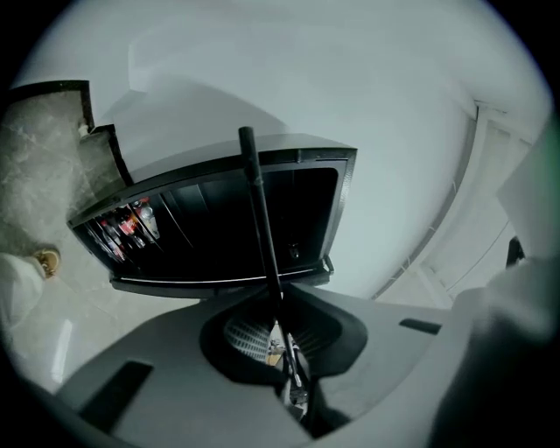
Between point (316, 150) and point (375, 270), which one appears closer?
point (316, 150)

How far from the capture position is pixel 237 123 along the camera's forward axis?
45.2 centimetres

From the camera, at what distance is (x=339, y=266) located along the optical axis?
1.184 metres

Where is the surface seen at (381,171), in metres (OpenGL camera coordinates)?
(0.588, 0.297, -0.634)

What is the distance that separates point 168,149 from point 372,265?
76.78 inches

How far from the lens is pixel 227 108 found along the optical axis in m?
0.409

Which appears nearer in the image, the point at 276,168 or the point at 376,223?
the point at 276,168

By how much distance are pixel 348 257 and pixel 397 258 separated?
89.6cm

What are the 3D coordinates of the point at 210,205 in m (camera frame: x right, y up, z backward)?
(-0.323, 0.081, -0.561)

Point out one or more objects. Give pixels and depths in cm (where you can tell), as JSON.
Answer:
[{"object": "bottles", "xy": [128, 227]}, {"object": "fridge", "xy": [332, 218], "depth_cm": 29.3}, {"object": "shelf", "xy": [227, 227]}]

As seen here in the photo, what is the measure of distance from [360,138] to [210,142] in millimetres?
695

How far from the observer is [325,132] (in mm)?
505

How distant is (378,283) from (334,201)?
2.305 metres

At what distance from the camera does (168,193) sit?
0.483 m

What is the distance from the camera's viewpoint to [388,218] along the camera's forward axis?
872 mm

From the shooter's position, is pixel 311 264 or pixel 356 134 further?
pixel 356 134

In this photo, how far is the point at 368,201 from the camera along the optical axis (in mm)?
756

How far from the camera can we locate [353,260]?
115.0 cm
